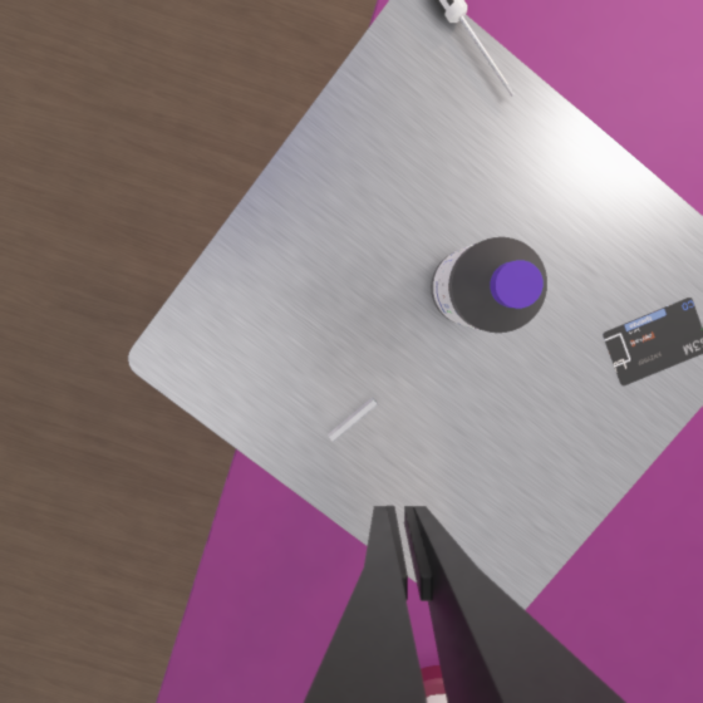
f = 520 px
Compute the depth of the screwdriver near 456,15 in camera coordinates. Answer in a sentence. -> The depth is 429 mm.
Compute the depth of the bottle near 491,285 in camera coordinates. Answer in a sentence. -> The depth is 339 mm.
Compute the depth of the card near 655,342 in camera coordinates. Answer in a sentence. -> The depth is 474 mm.
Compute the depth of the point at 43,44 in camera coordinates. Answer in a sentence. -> The depth is 1280 mm.
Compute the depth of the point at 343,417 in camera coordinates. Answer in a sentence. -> The depth is 481 mm.
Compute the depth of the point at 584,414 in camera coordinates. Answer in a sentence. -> The depth is 482 mm.
